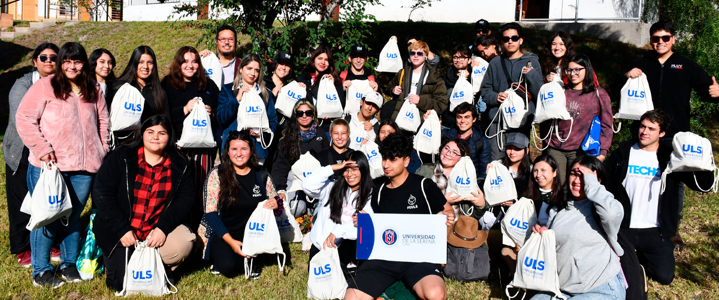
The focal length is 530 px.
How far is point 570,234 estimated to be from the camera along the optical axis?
4090 mm

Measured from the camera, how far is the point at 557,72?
587 cm

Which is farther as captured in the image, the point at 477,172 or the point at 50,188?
the point at 477,172

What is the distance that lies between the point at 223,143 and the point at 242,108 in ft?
1.40

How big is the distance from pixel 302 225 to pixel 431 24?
930cm

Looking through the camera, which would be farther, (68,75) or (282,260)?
(282,260)

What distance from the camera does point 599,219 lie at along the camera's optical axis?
4.03 metres

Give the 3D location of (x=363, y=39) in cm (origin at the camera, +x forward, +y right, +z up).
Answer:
(1264, 11, 266)

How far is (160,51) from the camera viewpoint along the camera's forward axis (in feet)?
51.2

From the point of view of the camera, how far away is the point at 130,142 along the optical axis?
4.63 metres

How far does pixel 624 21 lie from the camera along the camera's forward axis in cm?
1295

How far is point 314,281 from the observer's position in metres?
4.40

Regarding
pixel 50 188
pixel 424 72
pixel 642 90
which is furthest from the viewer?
pixel 424 72

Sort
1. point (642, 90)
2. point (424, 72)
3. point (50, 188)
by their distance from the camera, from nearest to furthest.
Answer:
1. point (50, 188)
2. point (642, 90)
3. point (424, 72)

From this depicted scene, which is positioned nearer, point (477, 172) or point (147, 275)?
point (147, 275)

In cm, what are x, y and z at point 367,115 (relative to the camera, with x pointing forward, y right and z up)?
(636, 10, 42)

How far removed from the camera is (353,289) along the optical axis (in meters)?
4.29

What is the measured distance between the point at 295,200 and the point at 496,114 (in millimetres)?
2538

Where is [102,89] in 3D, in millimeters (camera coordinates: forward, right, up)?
(4992, -2443, 577)

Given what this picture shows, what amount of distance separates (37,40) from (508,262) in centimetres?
1851

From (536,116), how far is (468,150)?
0.79 m

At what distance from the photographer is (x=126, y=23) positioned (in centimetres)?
1856

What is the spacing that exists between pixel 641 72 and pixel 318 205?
3.64 metres
